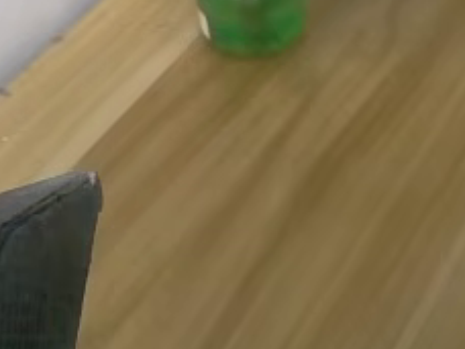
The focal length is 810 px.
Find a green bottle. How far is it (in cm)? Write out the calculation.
Position in the image: (249, 13)
Edges: (201, 12), (305, 10)
Apparent span = √((305 - 201)² + (12 - 10)²) = 104 px
Real span ≈ 4.0 cm
Distance = focal length · real span / apparent span = 810 · 4.0 / 104 = 31.2 cm
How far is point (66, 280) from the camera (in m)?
0.09
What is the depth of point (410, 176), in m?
0.28
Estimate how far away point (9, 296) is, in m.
0.07
